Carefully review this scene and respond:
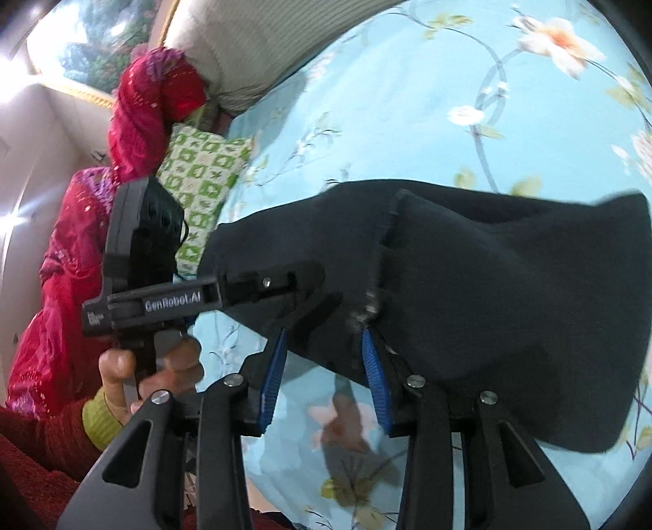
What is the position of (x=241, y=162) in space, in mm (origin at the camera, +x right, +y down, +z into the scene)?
(-176, -225, 484)

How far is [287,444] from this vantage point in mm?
173

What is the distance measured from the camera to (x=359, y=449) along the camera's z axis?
0.451ft

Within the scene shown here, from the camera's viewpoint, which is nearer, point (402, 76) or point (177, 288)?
point (177, 288)

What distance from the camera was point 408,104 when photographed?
19.0 cm

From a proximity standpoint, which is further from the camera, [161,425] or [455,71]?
[455,71]

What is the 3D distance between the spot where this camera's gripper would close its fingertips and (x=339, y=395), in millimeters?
69

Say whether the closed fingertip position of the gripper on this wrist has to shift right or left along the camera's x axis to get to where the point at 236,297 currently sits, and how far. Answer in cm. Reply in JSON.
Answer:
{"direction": "left", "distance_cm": 4.9}

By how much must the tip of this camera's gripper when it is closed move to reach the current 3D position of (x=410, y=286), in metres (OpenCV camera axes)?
(0.050, -0.024, 0.011)

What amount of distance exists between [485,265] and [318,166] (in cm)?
22.7

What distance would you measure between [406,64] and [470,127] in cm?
12.8

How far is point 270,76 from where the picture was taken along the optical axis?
1.380 ft

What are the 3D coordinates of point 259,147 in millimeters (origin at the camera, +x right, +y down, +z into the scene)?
(-124, -232, 437)

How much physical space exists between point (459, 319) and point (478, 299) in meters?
0.015

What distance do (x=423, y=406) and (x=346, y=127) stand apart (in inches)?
10.83

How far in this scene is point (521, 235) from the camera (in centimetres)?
10.6

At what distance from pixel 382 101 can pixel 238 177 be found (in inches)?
13.79

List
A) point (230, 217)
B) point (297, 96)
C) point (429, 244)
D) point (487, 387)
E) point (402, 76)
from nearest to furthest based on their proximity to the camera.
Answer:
point (487, 387) < point (429, 244) < point (402, 76) < point (297, 96) < point (230, 217)

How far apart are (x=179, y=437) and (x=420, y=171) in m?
0.210

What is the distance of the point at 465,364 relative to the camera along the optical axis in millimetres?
106

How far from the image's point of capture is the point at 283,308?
20.2 centimetres

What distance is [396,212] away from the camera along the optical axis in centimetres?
15.3

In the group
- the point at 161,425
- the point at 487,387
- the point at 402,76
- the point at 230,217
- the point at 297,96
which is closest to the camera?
the point at 161,425

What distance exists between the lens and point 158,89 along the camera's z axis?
1.173 feet

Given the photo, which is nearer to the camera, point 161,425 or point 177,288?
point 161,425

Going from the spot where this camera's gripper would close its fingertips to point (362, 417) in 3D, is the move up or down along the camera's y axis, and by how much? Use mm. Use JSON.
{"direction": "down", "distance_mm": 67}

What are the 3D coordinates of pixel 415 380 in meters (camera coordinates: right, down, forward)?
(0.032, 0.040, 0.076)
